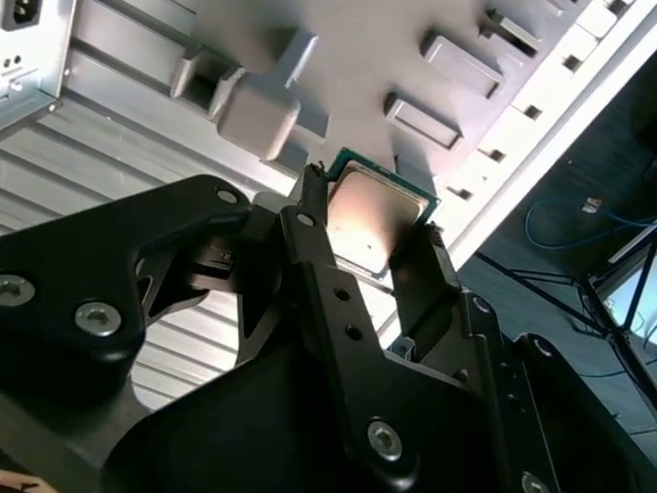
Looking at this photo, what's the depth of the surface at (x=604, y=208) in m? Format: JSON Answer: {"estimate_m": 1.307}
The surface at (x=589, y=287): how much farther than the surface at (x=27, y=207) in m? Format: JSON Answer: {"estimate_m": 0.857}
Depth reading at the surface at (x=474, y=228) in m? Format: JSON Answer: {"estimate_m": 0.387}
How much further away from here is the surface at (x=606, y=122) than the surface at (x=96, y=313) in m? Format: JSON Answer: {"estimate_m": 1.094}
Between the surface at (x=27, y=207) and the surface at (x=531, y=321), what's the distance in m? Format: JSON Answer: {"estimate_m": 1.554}
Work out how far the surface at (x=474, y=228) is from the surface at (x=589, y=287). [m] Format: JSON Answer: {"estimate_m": 1.077}
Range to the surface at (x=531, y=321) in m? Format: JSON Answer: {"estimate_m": 1.569}
